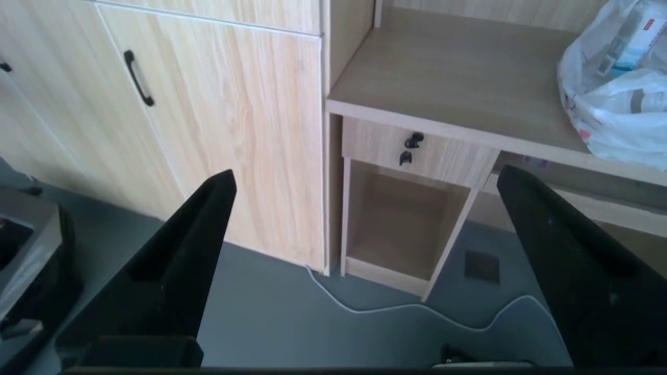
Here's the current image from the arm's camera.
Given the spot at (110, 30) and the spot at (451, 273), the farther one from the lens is the spot at (451, 273).
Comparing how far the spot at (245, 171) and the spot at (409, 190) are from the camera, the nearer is the spot at (245, 171).
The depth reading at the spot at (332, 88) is 598 mm.
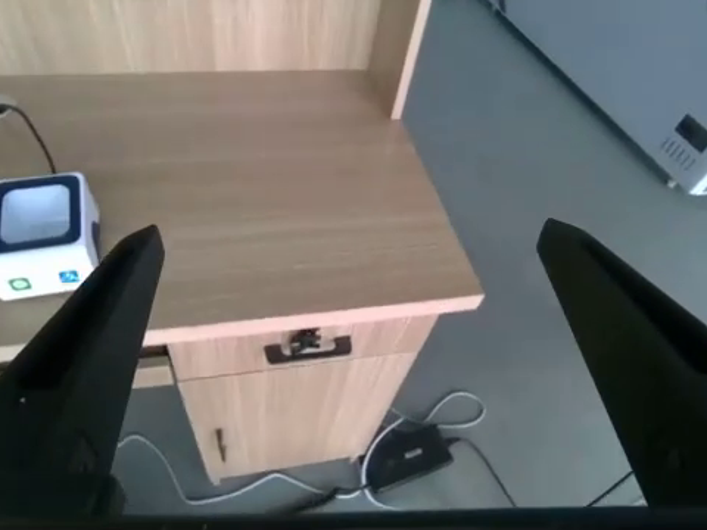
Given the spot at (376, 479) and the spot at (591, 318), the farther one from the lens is the spot at (376, 479).
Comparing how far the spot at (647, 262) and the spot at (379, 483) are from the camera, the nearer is the spot at (379, 483).
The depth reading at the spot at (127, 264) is 98 mm.
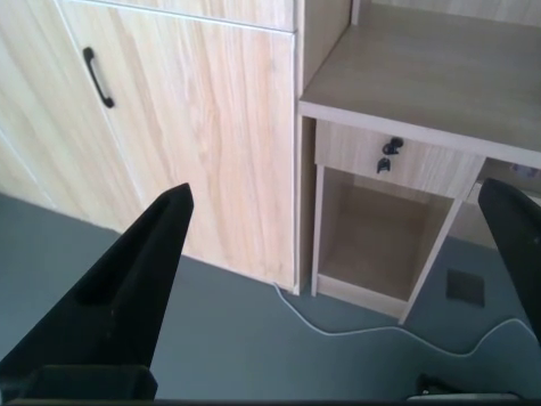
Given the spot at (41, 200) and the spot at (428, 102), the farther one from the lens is the spot at (41, 200).
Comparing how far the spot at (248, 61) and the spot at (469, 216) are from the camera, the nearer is the spot at (248, 61).
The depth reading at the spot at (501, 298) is 995 mm.
